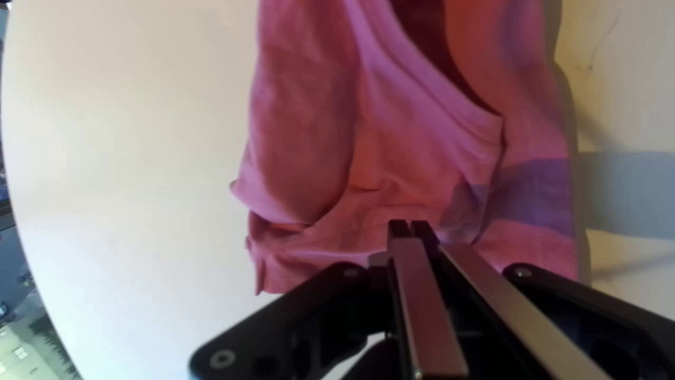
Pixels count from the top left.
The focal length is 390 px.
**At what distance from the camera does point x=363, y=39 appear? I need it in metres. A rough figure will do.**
~0.19 m

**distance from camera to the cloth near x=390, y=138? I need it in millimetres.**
~212 mm

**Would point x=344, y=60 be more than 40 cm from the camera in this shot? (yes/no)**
no

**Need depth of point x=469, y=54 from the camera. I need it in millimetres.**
~183 mm

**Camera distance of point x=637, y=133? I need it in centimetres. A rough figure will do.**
~18 cm

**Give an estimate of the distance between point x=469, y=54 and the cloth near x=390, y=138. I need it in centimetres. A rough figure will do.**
~6 cm

